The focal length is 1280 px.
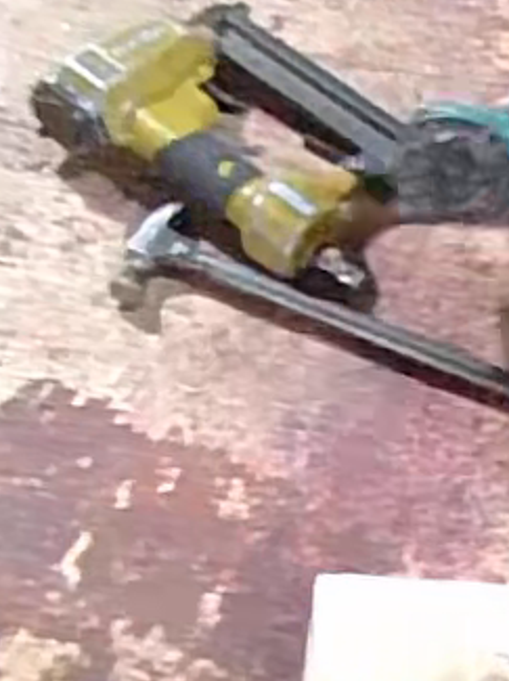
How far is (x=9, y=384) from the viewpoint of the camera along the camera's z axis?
703 mm

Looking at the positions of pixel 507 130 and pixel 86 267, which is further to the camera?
pixel 86 267

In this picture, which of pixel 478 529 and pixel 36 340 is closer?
pixel 478 529

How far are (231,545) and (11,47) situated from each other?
39.4 cm

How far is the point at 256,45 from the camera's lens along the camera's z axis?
2.638ft

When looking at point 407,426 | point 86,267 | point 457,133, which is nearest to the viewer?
point 457,133

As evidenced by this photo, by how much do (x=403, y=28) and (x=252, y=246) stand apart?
218 millimetres

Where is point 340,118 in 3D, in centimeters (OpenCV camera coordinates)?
(5.3, -13.7, 78.4)

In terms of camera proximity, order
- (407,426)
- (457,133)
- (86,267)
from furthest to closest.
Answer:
1. (86,267)
2. (407,426)
3. (457,133)

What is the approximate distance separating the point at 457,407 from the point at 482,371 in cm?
2.3

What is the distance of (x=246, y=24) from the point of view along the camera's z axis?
2.659ft

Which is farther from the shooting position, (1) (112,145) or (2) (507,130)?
(1) (112,145)

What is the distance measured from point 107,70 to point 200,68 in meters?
0.06

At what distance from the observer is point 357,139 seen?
776 mm

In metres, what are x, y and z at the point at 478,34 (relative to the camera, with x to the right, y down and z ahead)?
(0.149, -0.204, 0.835)

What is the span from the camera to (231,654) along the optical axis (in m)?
0.61

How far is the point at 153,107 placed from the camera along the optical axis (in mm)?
757

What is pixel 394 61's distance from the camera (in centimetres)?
82.4

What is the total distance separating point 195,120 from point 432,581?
1.043ft

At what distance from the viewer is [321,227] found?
0.70m

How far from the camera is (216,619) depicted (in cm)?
62.2

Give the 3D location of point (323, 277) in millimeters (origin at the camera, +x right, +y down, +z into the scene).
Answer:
(38, -35, 702)

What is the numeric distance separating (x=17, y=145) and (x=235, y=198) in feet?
0.51
